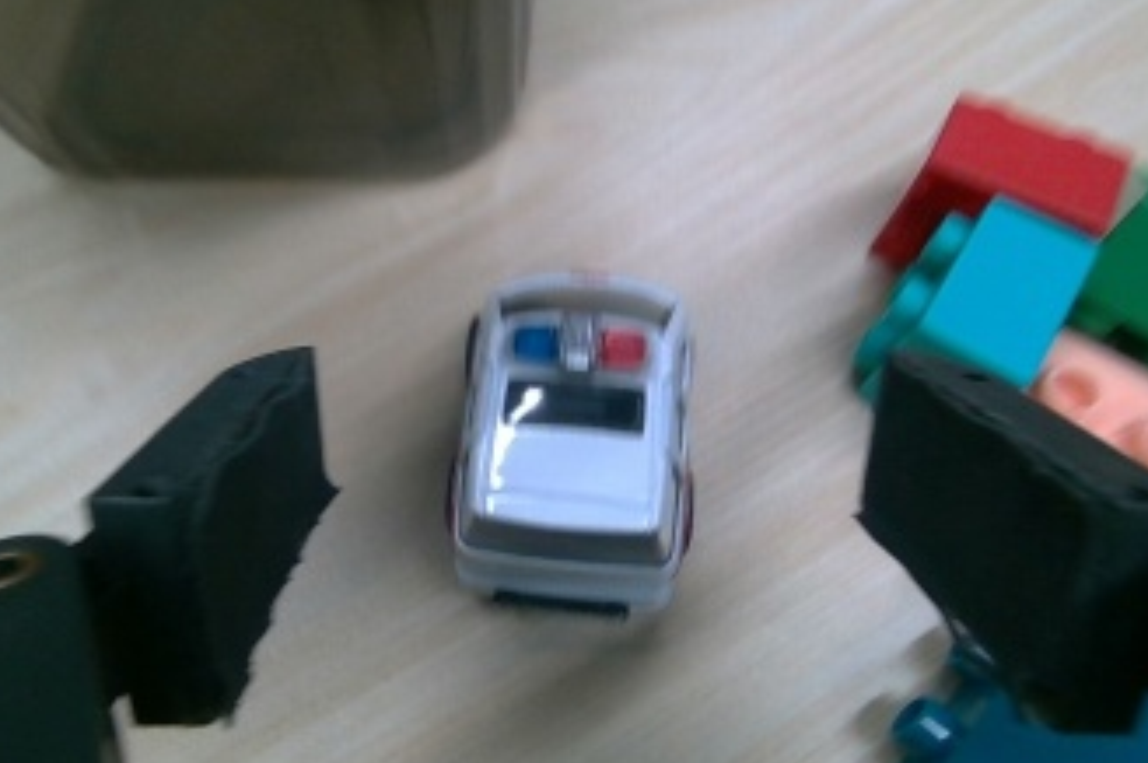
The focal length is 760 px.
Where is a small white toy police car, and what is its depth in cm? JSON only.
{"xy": [572, 481], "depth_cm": 10.7}
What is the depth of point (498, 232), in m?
0.173
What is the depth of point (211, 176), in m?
0.182
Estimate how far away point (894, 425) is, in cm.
9.0
